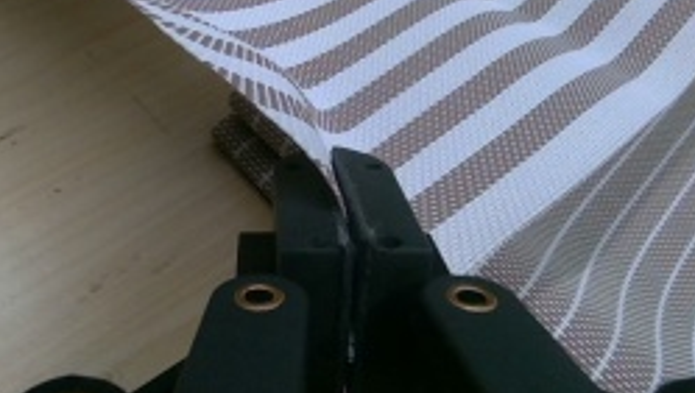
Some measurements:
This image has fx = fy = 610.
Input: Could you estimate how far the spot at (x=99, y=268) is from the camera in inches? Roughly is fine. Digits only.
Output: 7
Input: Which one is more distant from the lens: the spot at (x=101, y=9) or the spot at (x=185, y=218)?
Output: spot at (x=101, y=9)
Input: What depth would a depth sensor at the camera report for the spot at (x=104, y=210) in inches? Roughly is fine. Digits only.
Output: 7
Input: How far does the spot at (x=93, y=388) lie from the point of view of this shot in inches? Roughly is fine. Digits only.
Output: 2
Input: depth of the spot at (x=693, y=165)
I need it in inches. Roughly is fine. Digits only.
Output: 11
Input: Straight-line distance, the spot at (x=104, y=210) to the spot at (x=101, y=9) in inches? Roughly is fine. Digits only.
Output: 4
